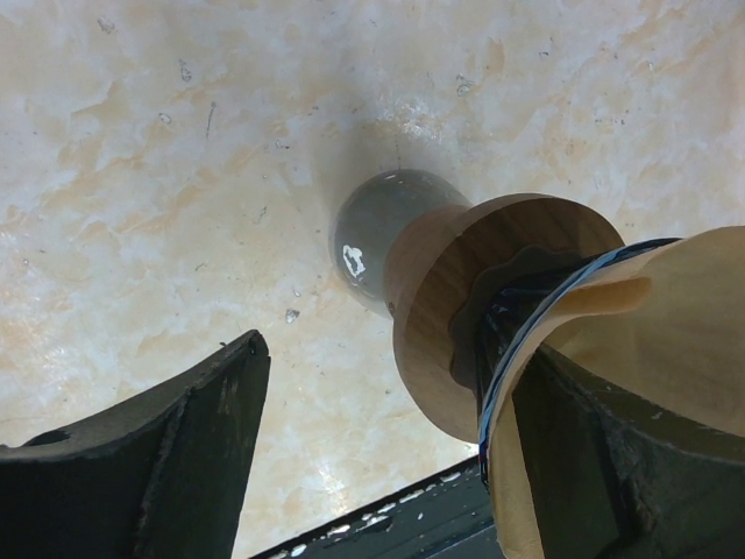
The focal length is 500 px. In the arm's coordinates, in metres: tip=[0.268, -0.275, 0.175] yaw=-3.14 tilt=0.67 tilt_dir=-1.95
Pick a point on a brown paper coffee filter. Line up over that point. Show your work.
Brown paper coffee filter: at (693, 323)
Where the gripper would land: (309, 246)
Gap right in the picture ≈ 0.083 m
Gap up in the picture ≈ 0.009 m, after correcting for the viewing angle (in raw pixels, the point is below the landing spot)
Picture right, in the arm's axes = (cos(yaw), sin(yaw)) = (cos(-3.14), sin(-3.14)) = (-1.000, -0.002)
Picture up, in the arm's axes = (-sin(yaw), cos(yaw)) = (0.002, -1.000)
Move = gap right × picture right + gap up × picture up = 0.083 × (-1.000, -0.002) + 0.009 × (0.002, -1.000) = (-0.083, -0.009) m
New position = tip + move = (0.268, -0.275) + (-0.083, -0.009) = (0.185, -0.284) m
Distance to move = √((-0.083)² + (-0.009)²) = 0.083 m
Lined up before the move (within 0.02 m)? 0.083 ≥ 0.02, so no
